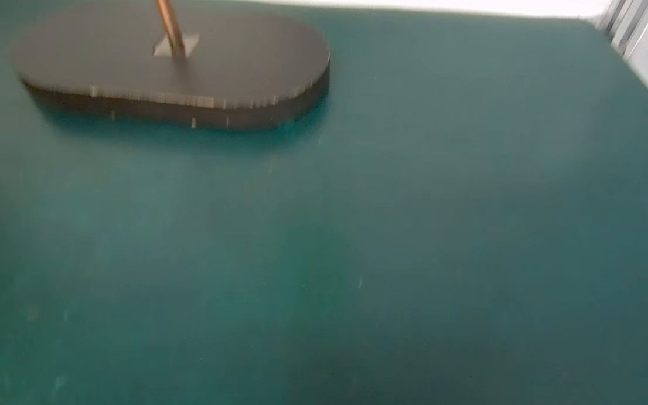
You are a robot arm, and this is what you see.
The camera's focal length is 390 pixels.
[request] Estimate the camera's range to the metal stand at (171, 64). In inches, please.
[reply] 11.2 inches.
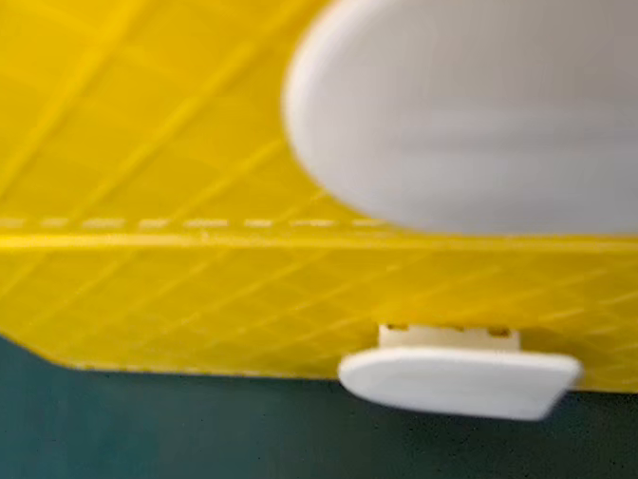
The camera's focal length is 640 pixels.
[request] Estimate the camera's range to the bottom drawer at (207, 302). In inches, please.
[reply] 4.0 inches.
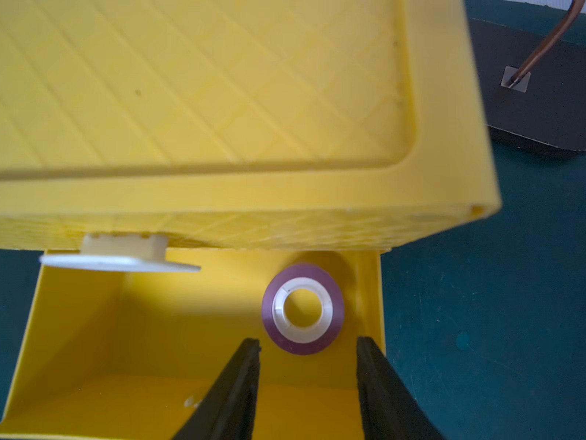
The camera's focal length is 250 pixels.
[request] Estimate the camera's range to the spot at (568, 135). In inches, please.
[reply] 9.2 inches.
